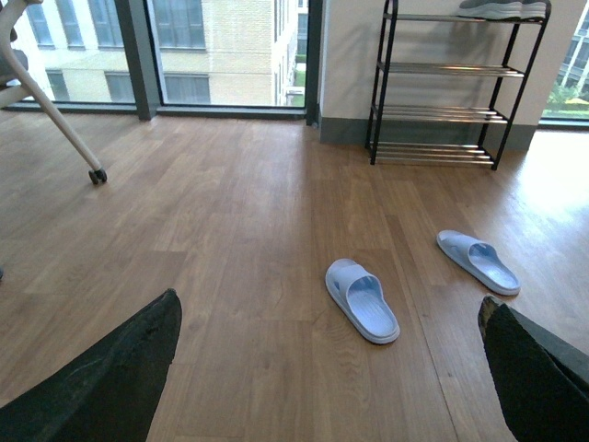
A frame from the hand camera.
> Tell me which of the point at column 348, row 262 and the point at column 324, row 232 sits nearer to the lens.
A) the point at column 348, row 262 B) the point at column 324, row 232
A) the point at column 348, row 262
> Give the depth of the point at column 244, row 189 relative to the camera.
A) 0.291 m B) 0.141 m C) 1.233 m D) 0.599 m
C) 1.233 m
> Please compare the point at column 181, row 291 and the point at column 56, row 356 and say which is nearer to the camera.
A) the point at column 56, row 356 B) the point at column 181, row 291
A) the point at column 56, row 356
